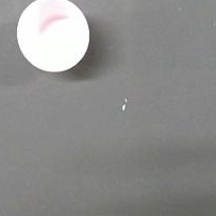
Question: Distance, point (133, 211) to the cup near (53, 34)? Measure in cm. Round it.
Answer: 26 cm

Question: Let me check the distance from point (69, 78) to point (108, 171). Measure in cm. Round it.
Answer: 13 cm

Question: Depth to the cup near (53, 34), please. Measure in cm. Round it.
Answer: 49 cm

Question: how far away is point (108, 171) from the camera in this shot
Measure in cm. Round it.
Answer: 55 cm

